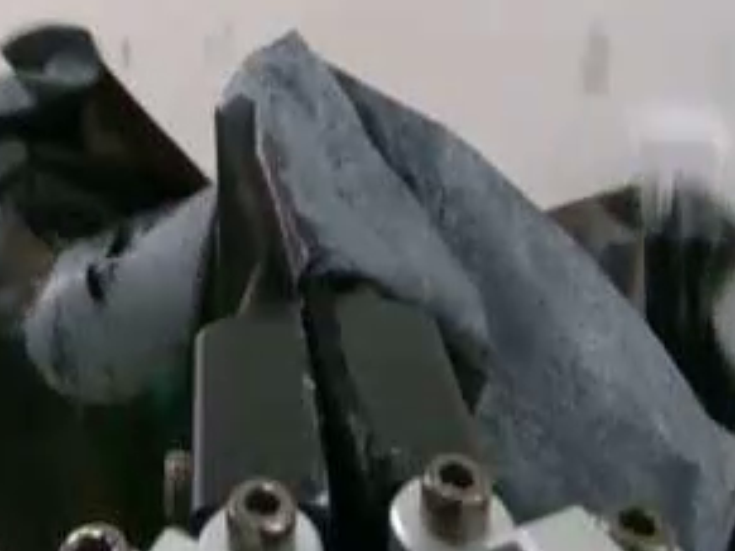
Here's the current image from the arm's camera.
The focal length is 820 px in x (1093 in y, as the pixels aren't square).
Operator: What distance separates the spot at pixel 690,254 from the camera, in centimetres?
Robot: 50.2 centimetres
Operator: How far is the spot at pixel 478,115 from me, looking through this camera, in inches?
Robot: 23.5 inches
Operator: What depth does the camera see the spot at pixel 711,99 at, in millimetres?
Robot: 540 millimetres
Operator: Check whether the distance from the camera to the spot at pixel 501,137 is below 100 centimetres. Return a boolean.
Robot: true
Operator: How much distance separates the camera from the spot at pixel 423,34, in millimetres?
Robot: 617 millimetres
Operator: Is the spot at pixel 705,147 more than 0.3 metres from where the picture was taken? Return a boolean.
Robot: true
